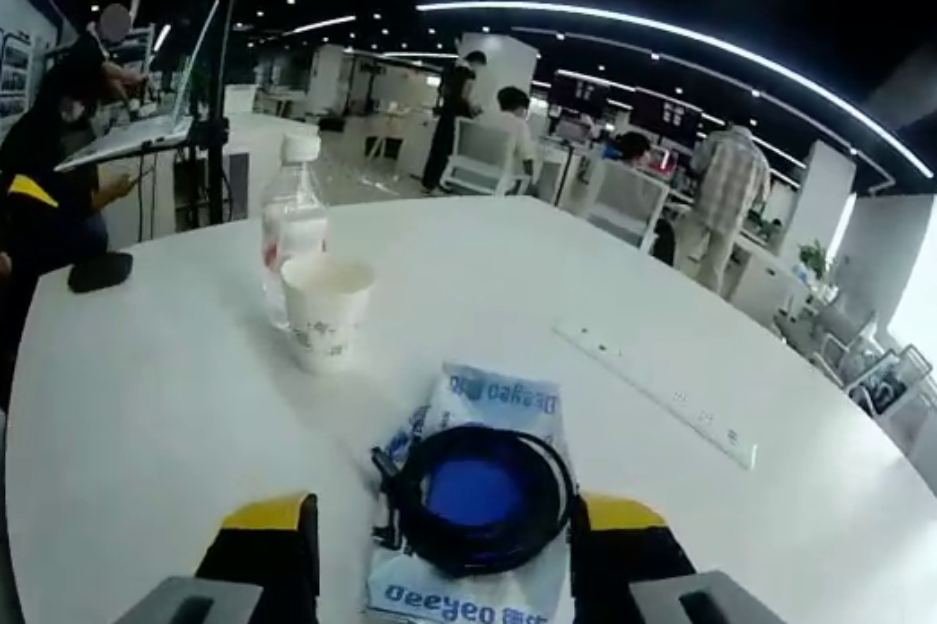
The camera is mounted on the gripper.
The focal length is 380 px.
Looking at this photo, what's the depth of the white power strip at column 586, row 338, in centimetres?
43.6 centimetres.
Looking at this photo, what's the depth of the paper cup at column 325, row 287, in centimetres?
26.8 centimetres.
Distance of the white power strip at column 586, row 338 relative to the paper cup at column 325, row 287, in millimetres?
311 millimetres.
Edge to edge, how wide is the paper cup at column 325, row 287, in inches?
2.3 inches.
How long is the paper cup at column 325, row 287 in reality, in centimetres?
9.1 centimetres.
